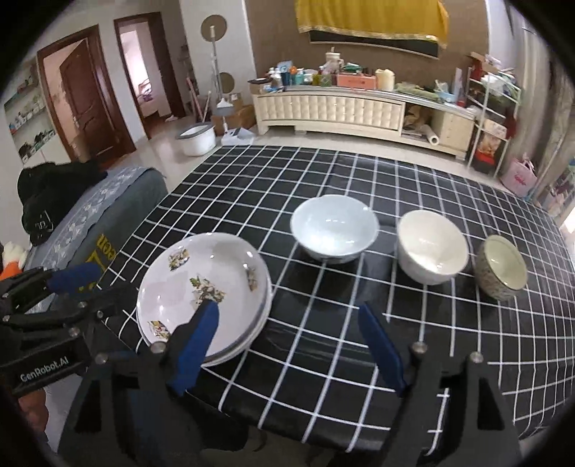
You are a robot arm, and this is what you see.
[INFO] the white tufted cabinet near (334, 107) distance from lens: 1.29m.
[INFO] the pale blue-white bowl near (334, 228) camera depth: 0.30m.
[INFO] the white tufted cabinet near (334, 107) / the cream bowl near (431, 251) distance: 1.40m.
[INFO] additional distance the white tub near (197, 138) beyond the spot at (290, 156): 0.87m.
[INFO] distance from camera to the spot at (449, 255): 0.24m.
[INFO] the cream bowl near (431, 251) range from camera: 0.27m.
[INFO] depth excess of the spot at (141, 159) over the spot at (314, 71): 0.61m.
